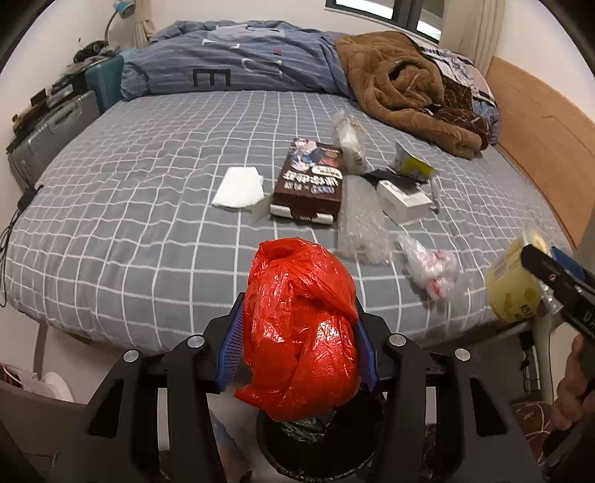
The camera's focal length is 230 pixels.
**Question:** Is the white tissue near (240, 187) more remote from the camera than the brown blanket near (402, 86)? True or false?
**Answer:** false

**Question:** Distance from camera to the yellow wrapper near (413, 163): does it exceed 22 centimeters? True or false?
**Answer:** true

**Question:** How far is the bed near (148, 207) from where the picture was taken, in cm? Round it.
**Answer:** 29

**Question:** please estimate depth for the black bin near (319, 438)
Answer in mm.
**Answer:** 478

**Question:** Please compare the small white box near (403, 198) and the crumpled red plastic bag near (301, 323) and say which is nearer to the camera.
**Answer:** crumpled red plastic bag

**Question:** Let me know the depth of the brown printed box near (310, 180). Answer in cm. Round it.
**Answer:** 30

